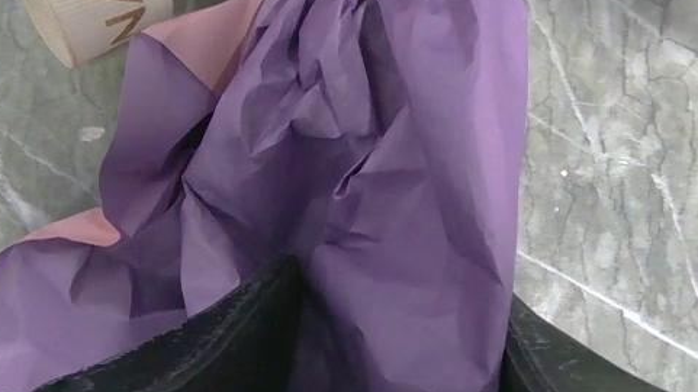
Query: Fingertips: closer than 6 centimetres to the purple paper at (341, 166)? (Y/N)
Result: Y
